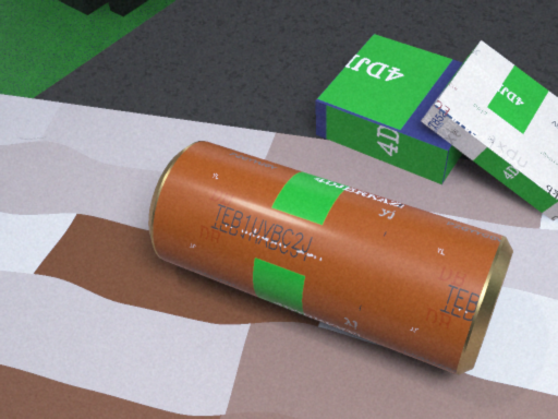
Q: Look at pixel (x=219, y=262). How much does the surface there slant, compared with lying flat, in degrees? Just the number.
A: 77
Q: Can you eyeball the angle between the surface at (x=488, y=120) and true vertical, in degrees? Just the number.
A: 66
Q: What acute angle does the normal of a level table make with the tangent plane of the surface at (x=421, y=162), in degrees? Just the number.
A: 0
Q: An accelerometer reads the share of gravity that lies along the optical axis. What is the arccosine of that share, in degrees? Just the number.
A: 40
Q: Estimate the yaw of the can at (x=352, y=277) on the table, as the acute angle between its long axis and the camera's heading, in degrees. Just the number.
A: 60
